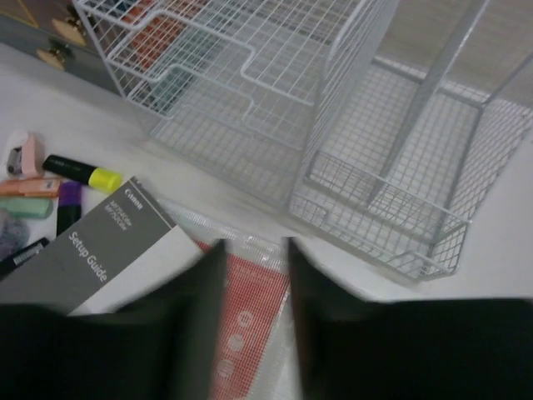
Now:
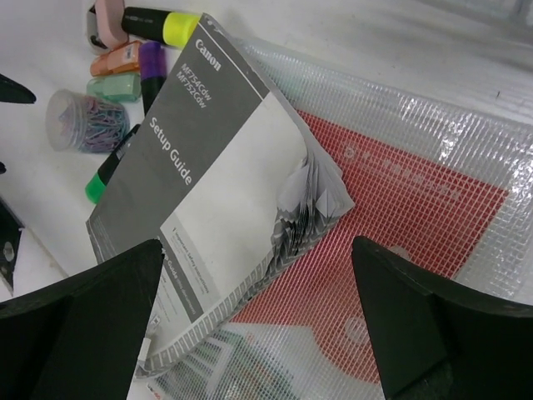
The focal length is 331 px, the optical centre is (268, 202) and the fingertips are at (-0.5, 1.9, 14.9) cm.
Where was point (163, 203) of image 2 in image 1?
[72, 296]
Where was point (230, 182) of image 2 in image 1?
[142, 279]
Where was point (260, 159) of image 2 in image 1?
[168, 264]
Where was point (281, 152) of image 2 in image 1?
[184, 259]
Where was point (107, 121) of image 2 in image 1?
[13, 231]
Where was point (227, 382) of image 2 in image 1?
out of view
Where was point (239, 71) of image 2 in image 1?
[156, 211]
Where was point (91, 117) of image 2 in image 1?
[4, 226]
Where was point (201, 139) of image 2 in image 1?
[120, 249]
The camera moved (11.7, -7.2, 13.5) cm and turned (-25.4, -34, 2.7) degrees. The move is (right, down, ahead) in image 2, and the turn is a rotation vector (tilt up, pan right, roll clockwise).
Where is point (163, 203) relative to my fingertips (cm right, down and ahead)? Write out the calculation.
Match in image 1: (72, 296)
Lens distortion: small
Without the rotation = (72, 296) rotated by (25.4, 34, -2.7) degrees = (292, 143)
Shift in x = 292 - 163 = 129 px
Pixels from centre = 292 - 268 = 24 px
Depth = (focal length * move right - pixels from centre * move ahead) / shift = (331 * 11.7 - 24 * 13.5) / 129 = (3872.7 - 324) / 129 = 3548.7 / 129 = 27.5 cm
Right of the camera = (x - centre x) * depth / focal length = (163 - 268) * 27.5 / 331 = -8.7 cm
Down from the camera = (y - centre y) * depth / focal length = (203 - 202) * 27.5 / 331 = 0.1 cm
From the fingertips = (right, down, depth) - fingertips = (-8.7, 0.1, 27.5) - (-0.5, 1.9, 14.9) = (-8.2, -1.8, 12.6) cm
Between the fingers? no
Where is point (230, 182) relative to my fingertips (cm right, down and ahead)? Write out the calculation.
Match in image 1: (142, 279)
Lens distortion: small
Without the rotation = (142, 279) rotated by (25.4, 34, -2.7) degrees = (349, 126)
Shift in x = 349 - 230 = 119 px
Pixels from centre = 349 - 268 = 81 px
Depth = (focal length * move right - pixels from centre * move ahead) / shift = (331 * 11.7 - 81 * 13.5) / 119 = (3872.7 - 1093.5) / 119 = 2779.2 / 119 = 23.4 cm
Right of the camera = (x - centre x) * depth / focal length = (230 - 268) * 23.4 / 331 = -2.7 cm
Down from the camera = (y - centre y) * depth / focal length = (182 - 202) * 23.4 / 331 = -1.4 cm
From the fingertips = (right, down, depth) - fingertips = (-2.7, -1.4, 23.4) - (-0.5, 1.9, 14.9) = (-2.2, -3.3, 8.5) cm
Between the fingers? no
